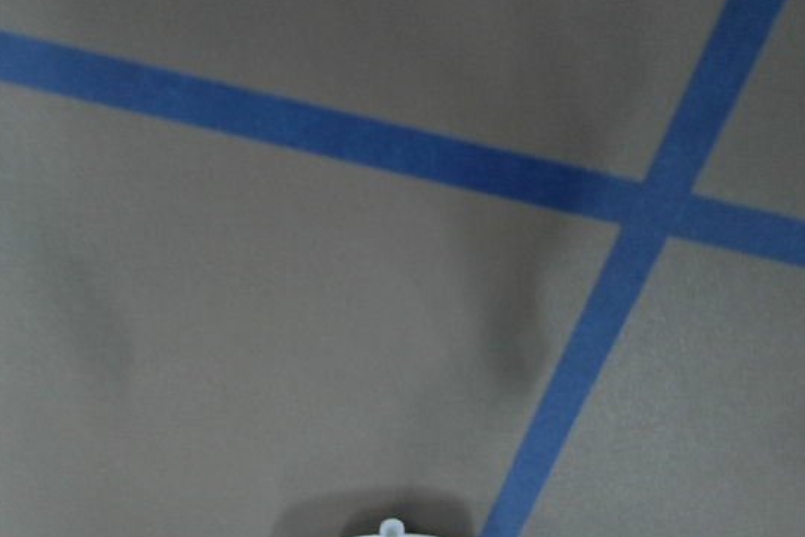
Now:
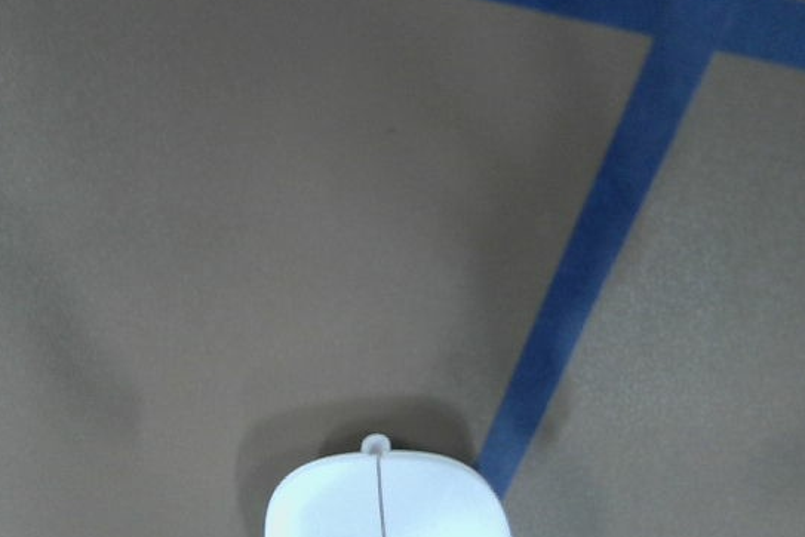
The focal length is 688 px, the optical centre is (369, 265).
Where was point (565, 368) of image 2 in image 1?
[553, 469]
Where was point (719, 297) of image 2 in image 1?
[677, 416]
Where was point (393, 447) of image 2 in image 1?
[406, 530]
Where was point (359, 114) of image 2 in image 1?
[394, 272]
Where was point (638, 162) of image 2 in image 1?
[610, 313]
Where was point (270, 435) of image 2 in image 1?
[303, 517]
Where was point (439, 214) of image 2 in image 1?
[453, 346]
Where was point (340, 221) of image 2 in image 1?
[373, 349]
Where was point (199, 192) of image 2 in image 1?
[262, 324]
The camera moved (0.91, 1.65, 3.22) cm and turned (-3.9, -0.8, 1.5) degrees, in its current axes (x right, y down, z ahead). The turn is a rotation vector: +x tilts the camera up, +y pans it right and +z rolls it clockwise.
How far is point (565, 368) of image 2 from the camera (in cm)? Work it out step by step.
In image 1: (553, 469)
Lens distortion: small
With the camera's turn undone = (553, 469) rotated by (3.9, 0.8, -1.5) degrees = (565, 415)
Parallax in y = 415 - 368 = 47 px
Pixels from centre = 415 - 265 = 150 px
Depth = (focal length * move down - pixels from centre * move ahead) / parallax = (688 * 1.65 - 150 * 3.22) / 47 = (1135.2 - 483) / 47 = 652.2 / 47 = 13.9 cm
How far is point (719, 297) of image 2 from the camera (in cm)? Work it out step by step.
In image 1: (677, 416)
Lens distortion: small
With the camera's turn undone = (677, 416) rotated by (3.9, 0.8, -1.5) degrees = (688, 360)
Parallax in y = 360 - 297 = 63 px
Pixels from centre = 360 - 265 = 95 px
Depth = (focal length * move down - pixels from centre * move ahead) / parallax = (688 * 1.65 - 95 * 3.22) / 63 = (1135.2 - 305.9) / 63 = 829.3 / 63 = 13.2 cm
